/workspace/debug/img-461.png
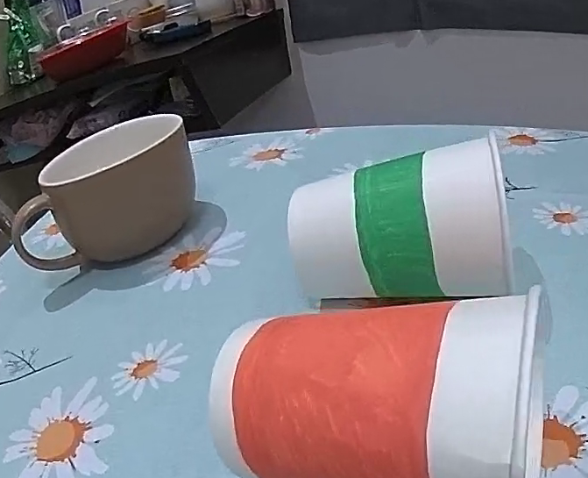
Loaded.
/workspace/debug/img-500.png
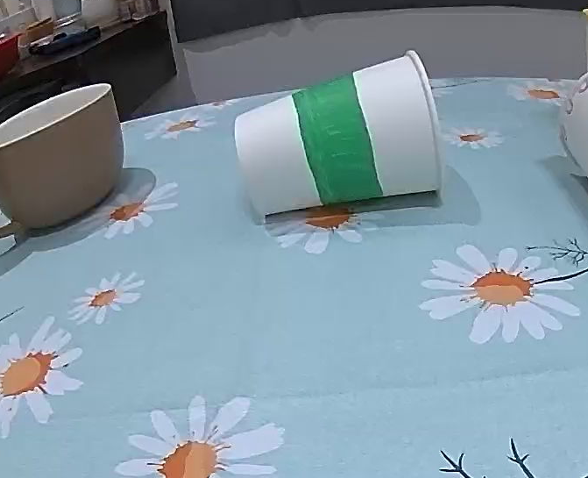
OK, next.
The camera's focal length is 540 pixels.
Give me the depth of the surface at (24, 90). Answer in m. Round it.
0.76 m.
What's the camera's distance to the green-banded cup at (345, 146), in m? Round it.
0.24 m.
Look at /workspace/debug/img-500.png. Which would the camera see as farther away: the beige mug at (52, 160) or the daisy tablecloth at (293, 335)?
The beige mug.
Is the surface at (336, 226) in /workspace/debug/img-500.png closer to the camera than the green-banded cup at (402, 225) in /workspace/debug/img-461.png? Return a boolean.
False
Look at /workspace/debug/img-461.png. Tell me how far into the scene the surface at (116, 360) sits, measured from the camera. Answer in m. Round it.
0.25 m.
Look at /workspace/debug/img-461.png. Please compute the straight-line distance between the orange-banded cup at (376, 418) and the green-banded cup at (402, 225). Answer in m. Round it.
0.10 m.
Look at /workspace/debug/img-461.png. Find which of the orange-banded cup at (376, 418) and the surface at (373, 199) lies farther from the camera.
The surface at (373, 199).
